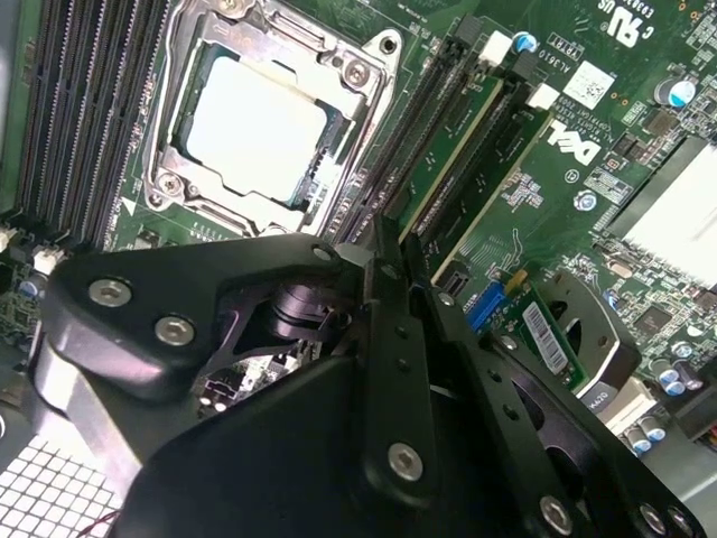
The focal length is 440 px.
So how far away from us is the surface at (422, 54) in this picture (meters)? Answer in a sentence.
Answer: Measured from the camera, the surface at (422, 54) is 0.149 m away.
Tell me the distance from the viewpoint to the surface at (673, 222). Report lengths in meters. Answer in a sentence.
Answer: Measured from the camera, the surface at (673, 222) is 0.160 m away.
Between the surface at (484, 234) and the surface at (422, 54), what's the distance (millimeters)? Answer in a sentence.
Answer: The actual distance between the surface at (484, 234) and the surface at (422, 54) is close to 72 mm.
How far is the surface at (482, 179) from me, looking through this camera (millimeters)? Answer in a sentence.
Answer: The z-distance from the camera to the surface at (482, 179) is 152 mm.
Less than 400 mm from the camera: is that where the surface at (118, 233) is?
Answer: yes
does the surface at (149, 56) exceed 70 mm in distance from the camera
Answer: yes
